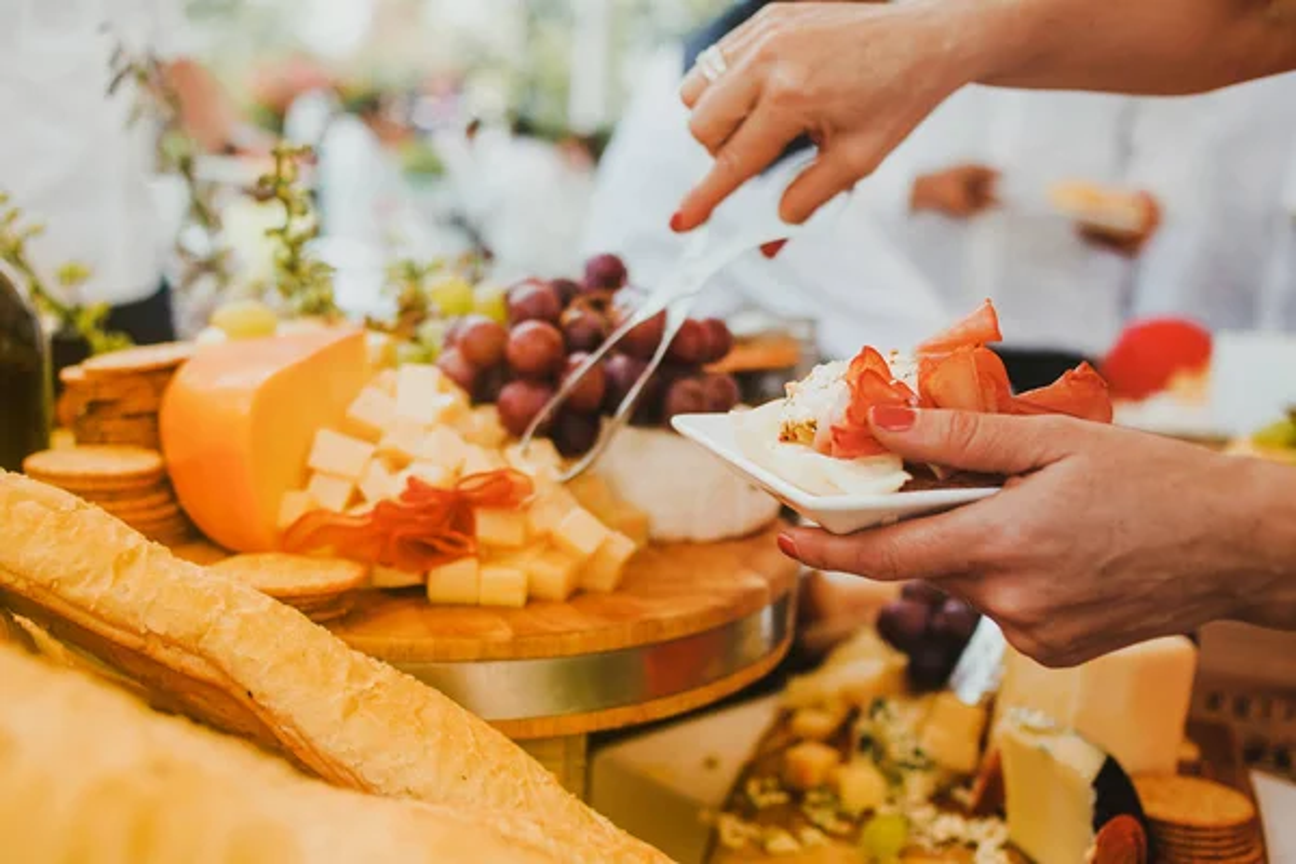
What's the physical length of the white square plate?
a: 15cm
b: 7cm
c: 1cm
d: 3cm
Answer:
a
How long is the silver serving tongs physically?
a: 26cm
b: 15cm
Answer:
a
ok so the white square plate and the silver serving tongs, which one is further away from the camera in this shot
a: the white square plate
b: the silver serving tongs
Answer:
b
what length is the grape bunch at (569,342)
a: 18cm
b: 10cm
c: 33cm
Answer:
a
